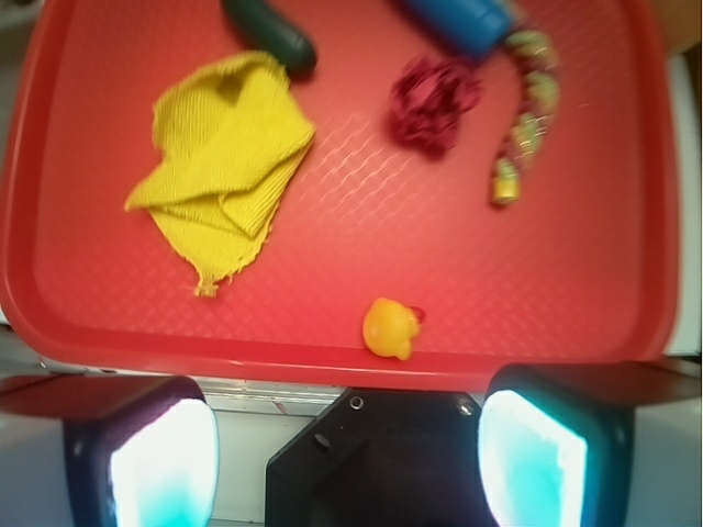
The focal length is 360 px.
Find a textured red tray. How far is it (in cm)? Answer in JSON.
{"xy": [565, 275], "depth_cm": 21.6}
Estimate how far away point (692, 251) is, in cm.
22.2
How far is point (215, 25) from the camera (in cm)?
21.6
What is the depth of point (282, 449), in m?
0.20
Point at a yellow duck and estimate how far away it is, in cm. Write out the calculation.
Position in the image: (391, 324)
Endpoints: (381, 354), (400, 303)
Apparent size = sqrt((400 - 381)^2 + (354 - 303)^2) = 54 px
Actual size ≈ 3.0 cm
Distance = focal length * actual size / apparent size = 360 * 3.0 / 54 = 20.0 cm
